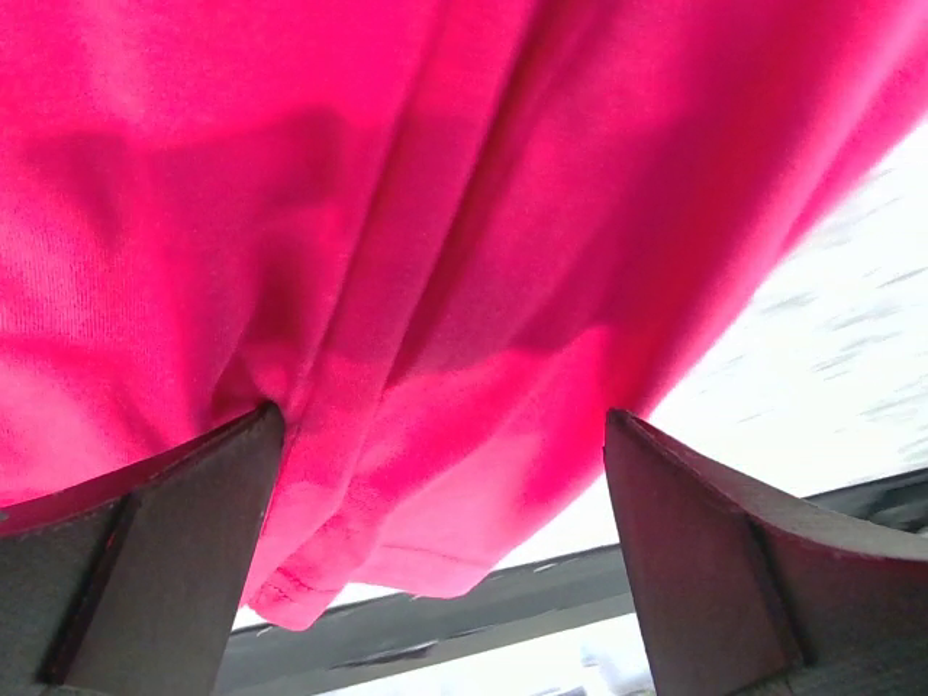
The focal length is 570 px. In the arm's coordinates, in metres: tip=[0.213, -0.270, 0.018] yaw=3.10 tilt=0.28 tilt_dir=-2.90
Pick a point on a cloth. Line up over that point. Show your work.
Cloth: at (450, 228)
Spot straight below the gripper: (438, 414)
Error right in the picture ≈ 0.006 m
Error up in the picture ≈ 0.053 m
Picture right, in the arm's axes = (cos(yaw), sin(yaw)) = (cos(3.10), sin(3.10)) = (-0.999, 0.042)
Picture up, in the arm's axes = (-sin(yaw), cos(yaw)) = (-0.042, -0.999)
Move = error right * picture right + error up * picture up = 0.006 * (-0.999, 0.042) + 0.053 * (-0.042, -0.999) = (-0.008, -0.053) m
Target = tip + move = (0.213, -0.270) + (-0.008, -0.053) = (0.205, -0.323) m
Distance to move = sqrt((-0.008)^2 + (-0.053)^2) = 0.054 m
Already lined up (within 0.02 m)? 0.054 >= 0.02, so no
